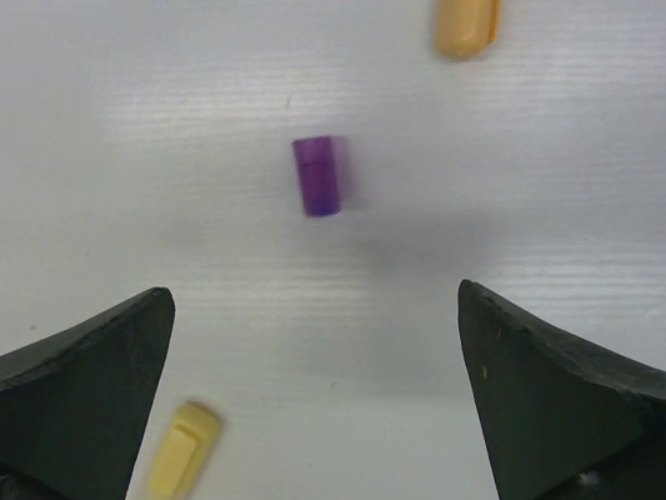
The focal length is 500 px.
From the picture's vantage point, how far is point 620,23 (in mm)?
175

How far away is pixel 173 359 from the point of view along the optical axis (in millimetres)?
247

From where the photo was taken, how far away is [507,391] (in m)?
0.11

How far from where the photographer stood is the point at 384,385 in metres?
0.23

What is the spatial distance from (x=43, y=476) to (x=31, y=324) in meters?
0.20

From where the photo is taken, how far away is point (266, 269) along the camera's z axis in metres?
0.23

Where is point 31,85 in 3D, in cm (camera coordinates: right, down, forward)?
(-13.9, -7.6, 22.3)

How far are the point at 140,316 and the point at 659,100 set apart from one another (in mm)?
192

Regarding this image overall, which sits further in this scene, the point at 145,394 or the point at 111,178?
the point at 111,178

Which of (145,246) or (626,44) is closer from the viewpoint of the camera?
(626,44)

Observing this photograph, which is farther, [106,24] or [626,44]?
[106,24]

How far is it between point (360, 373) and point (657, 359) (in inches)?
4.93

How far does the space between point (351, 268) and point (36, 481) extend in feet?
0.49

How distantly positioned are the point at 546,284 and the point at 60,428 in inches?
7.10

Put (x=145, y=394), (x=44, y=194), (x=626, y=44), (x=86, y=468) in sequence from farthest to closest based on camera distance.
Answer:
1. (x=44, y=194)
2. (x=626, y=44)
3. (x=145, y=394)
4. (x=86, y=468)

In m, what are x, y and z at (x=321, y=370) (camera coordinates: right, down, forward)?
(-0.005, 0.056, 0.234)

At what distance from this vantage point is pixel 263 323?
0.763ft

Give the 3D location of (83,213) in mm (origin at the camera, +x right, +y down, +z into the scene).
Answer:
(-120, -18, 235)

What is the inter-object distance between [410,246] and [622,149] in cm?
8.9

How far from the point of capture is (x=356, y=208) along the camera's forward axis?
0.21 m

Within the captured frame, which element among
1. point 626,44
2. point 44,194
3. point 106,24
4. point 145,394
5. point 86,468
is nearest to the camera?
point 86,468

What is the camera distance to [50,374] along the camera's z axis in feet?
0.28

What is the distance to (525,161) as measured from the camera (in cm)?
19.3
